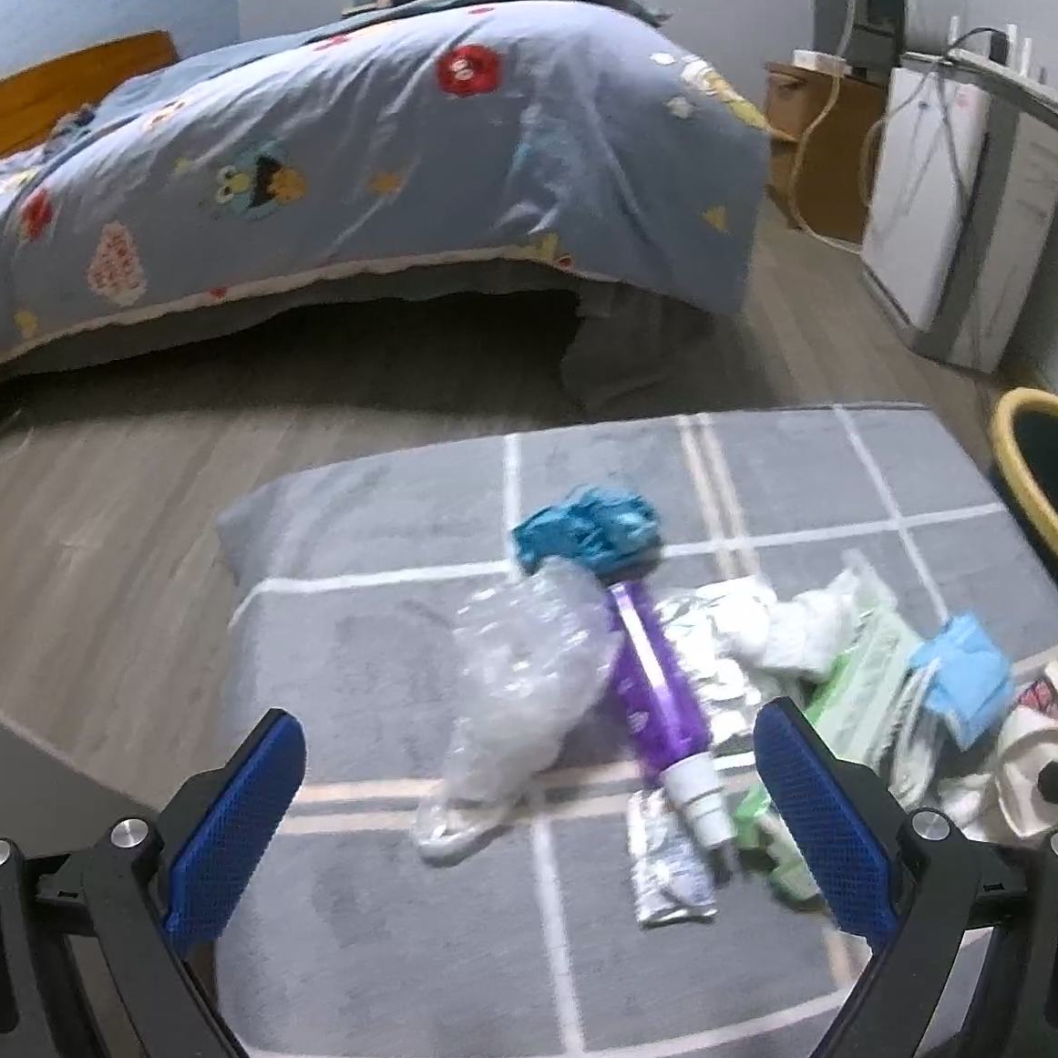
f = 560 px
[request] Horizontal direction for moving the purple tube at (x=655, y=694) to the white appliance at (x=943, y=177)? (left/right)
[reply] right
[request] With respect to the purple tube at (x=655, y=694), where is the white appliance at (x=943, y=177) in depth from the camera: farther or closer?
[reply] farther
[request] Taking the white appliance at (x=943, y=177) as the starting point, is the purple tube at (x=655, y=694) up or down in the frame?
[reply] down
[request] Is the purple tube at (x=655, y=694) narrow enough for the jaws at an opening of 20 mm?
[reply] no
